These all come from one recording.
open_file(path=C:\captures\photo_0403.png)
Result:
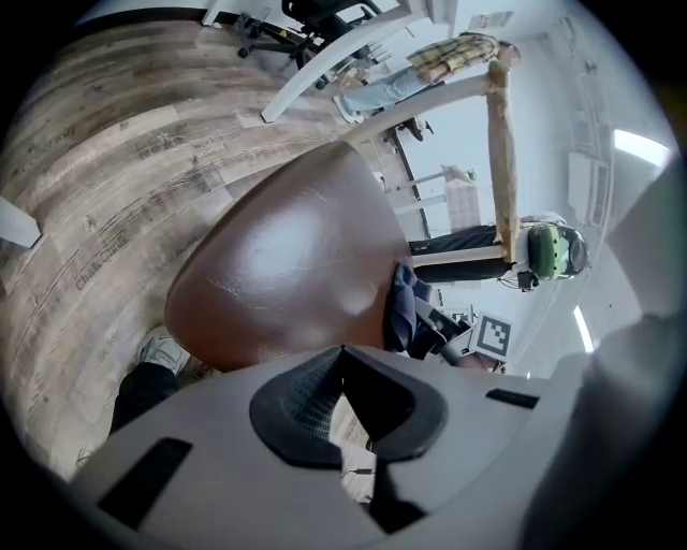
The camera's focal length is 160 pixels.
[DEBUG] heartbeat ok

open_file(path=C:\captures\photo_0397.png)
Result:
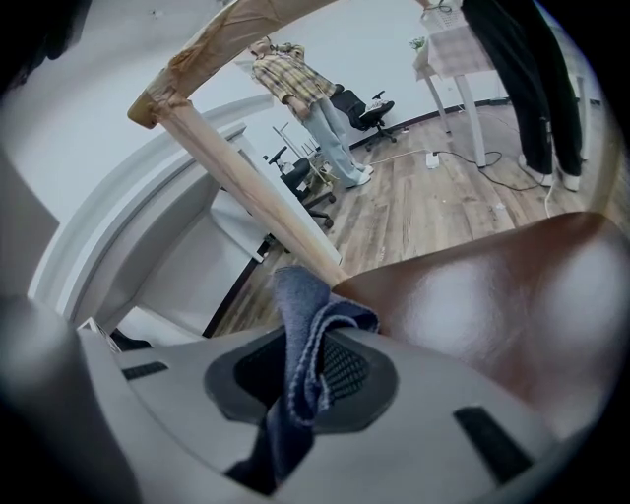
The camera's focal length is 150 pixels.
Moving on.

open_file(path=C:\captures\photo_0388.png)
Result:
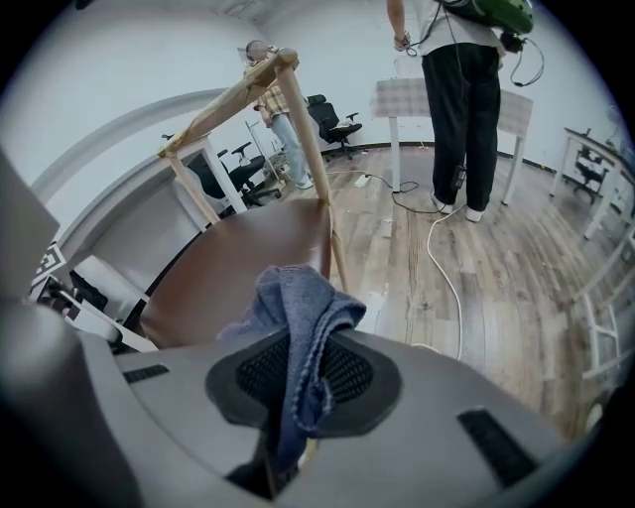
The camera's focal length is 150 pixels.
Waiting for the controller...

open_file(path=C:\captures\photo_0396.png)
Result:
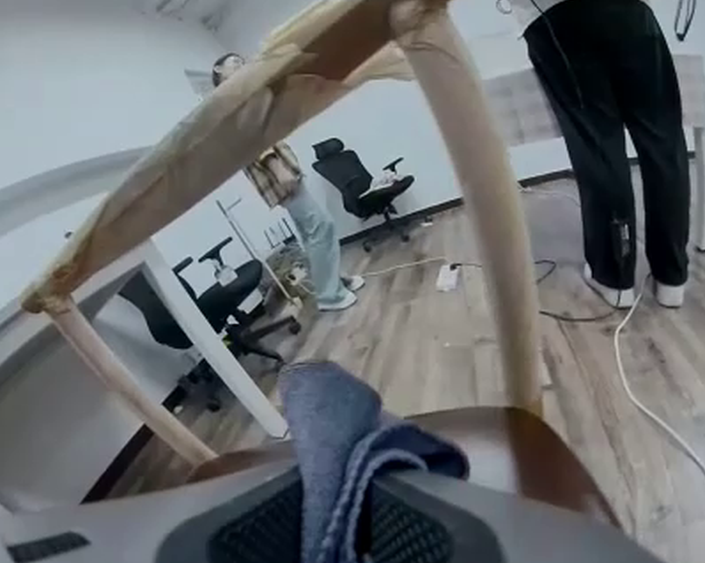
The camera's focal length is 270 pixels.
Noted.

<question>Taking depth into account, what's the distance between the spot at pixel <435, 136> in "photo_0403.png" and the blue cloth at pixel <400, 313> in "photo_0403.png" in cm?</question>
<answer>About 305.4cm, straight-line.</answer>
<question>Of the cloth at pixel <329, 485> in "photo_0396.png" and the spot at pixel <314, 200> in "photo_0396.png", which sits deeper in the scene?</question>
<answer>The spot at pixel <314, 200> in "photo_0396.png" lies farther out.</answer>
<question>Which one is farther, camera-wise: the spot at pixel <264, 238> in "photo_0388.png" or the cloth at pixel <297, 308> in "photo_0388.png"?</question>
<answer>The spot at pixel <264, 238> in "photo_0388.png" is the more distant one.</answer>
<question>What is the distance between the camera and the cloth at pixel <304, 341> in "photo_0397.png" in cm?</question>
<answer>Somewhere near 8.4cm.</answer>
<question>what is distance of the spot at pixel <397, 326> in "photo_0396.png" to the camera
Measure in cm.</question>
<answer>It's roughly 114.0cm from the lens.</answer>
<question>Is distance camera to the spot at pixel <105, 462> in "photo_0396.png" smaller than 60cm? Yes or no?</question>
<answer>No</answer>
